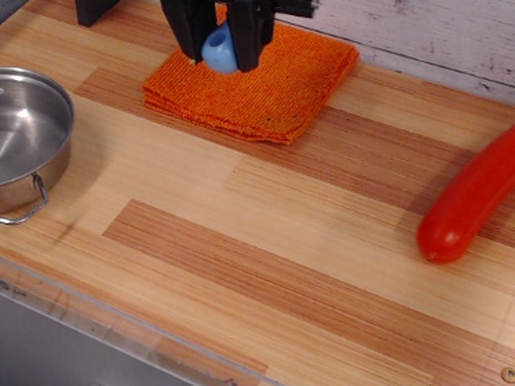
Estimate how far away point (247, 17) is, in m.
0.399
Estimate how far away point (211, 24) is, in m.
0.449
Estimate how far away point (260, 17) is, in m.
0.400
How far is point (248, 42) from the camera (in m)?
0.413
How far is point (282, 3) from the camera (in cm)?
39.6
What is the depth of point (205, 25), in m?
0.443
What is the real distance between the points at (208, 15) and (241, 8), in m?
0.050
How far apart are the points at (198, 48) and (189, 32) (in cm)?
1.8
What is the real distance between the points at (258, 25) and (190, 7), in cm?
4.0
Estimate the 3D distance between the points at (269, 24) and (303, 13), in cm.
3.9
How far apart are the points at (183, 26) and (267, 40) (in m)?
0.047
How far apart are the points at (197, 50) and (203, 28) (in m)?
0.012
